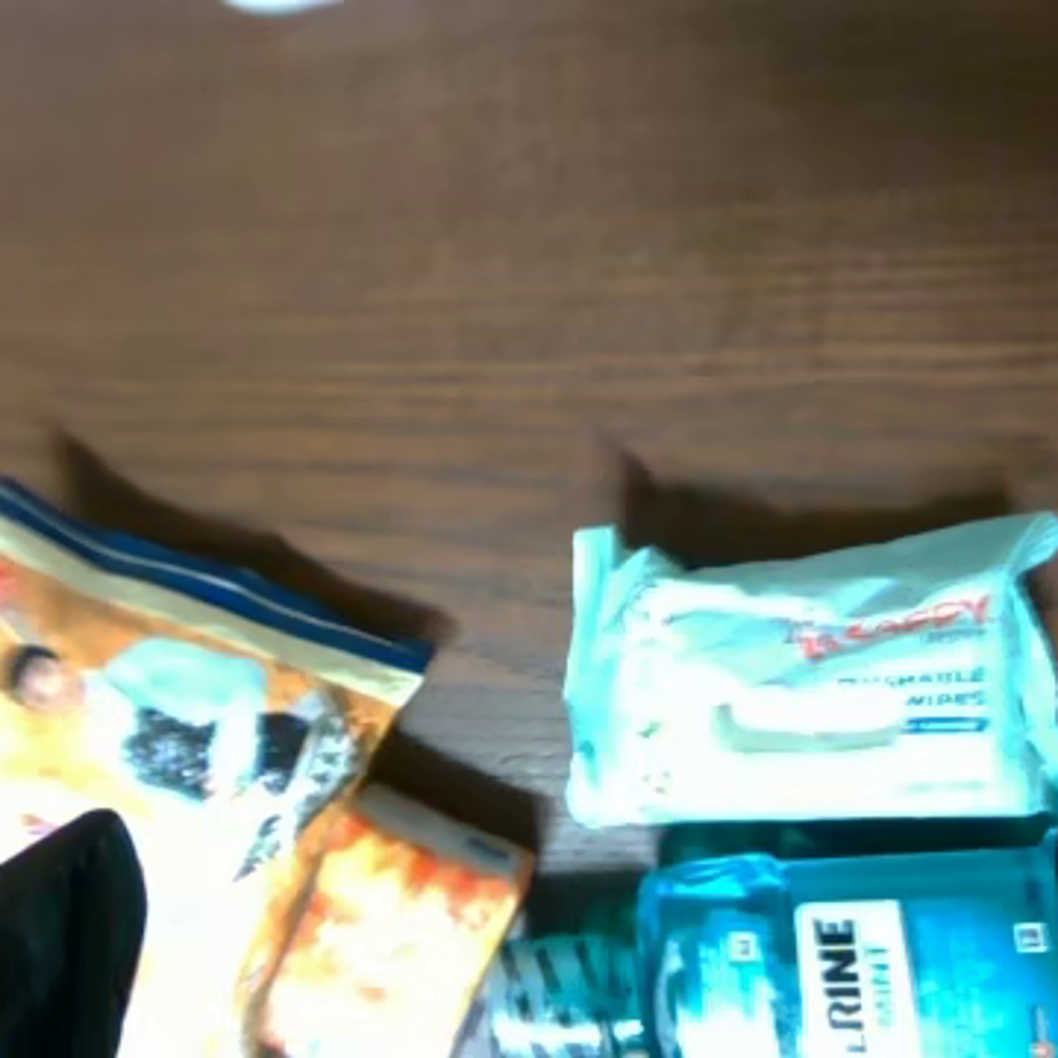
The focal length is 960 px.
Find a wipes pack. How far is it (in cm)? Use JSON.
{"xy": [809, 689], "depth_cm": 22.2}
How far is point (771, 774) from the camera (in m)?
0.23
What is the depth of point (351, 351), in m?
0.27
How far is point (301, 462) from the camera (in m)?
0.27
